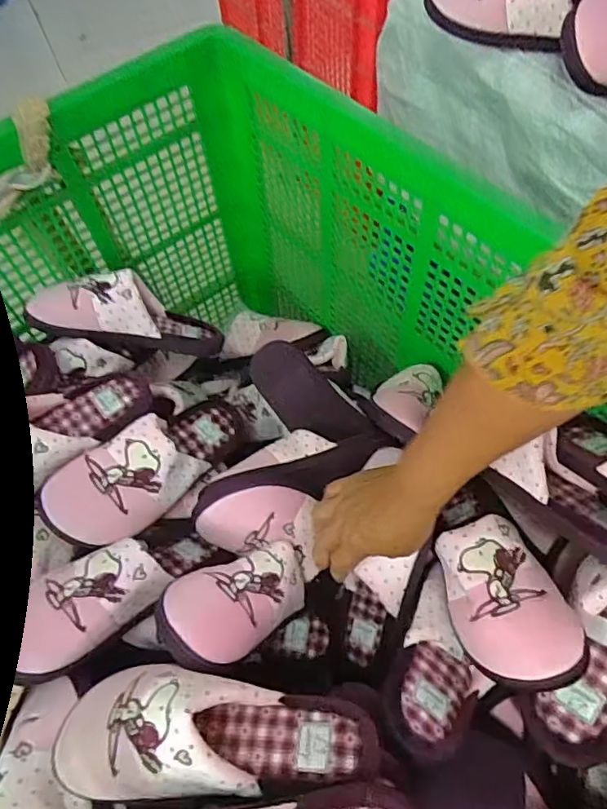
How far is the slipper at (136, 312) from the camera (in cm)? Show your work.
Edge pixels: (31, 297), (224, 341)
Actual span parallel to the image plane ~ 25.8 cm
Span in pixels = sqrt((224 - 31)**2 + (341 - 297)**2) = 198 px
Focal length ~ 540 px
Depth = focal length * actual span / span in pixels = 540 * 25.8 / 198 = 70.4 cm
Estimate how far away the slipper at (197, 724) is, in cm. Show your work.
Edge pixels: (54, 746), (379, 738)
Actual span parallel to the image plane ~ 24.5 cm
Span in pixels = sqrt((379 - 54)**2 + (746 - 738)**2) = 325 px
Depth = focal length * actual span / span in pixels = 540 * 24.5 / 325 = 40.7 cm
